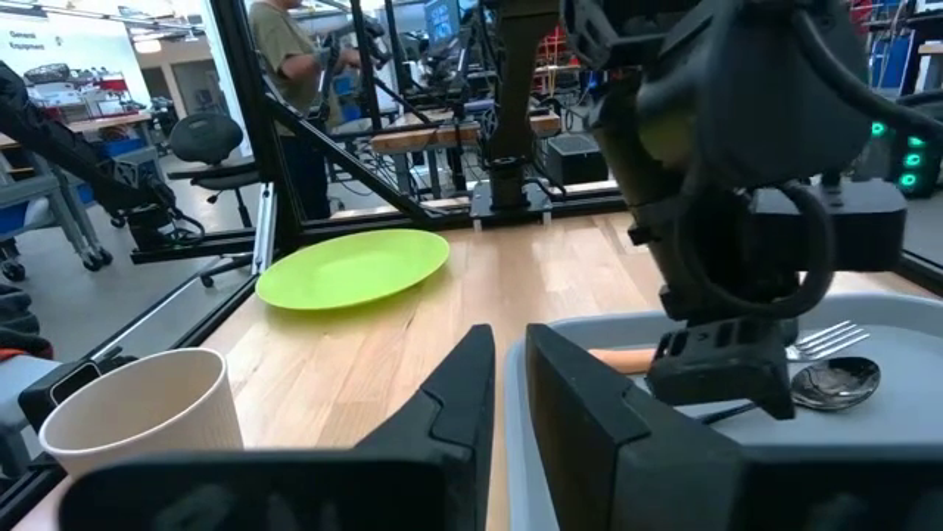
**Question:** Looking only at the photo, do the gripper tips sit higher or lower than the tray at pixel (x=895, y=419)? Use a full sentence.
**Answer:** In the photo, the gripper tips appear higher than the tray at pixel (x=895, y=419).

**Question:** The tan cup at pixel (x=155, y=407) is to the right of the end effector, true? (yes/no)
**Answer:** No

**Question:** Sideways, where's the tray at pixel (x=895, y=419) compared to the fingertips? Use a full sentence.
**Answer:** To line the gripper up with the tray at pixel (x=895, y=419), it needs to move 25.4 cm to the right.

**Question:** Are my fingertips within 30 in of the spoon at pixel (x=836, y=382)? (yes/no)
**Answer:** Yes

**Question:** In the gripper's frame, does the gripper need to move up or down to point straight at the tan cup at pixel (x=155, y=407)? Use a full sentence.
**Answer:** In the gripper's frame, pointing straight at the tan cup at pixel (x=155, y=407) requires the gripper to move down.

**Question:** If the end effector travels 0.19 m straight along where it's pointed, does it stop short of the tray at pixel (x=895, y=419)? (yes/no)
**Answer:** No

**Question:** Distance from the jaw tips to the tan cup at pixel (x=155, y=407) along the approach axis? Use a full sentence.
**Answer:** Along the gripper's pointing direction, the tan cup at pixel (x=155, y=407) lies ahead of the fingertips by 12.6 cm.

